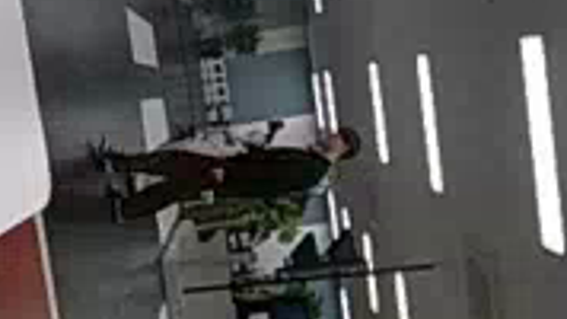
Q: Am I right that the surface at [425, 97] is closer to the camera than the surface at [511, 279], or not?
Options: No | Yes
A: No
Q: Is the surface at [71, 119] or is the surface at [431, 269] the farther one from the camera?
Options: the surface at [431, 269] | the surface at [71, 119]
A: the surface at [431, 269]
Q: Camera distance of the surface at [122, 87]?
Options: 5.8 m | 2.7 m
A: 5.8 m
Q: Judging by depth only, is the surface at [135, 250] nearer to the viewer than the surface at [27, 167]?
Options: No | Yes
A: No
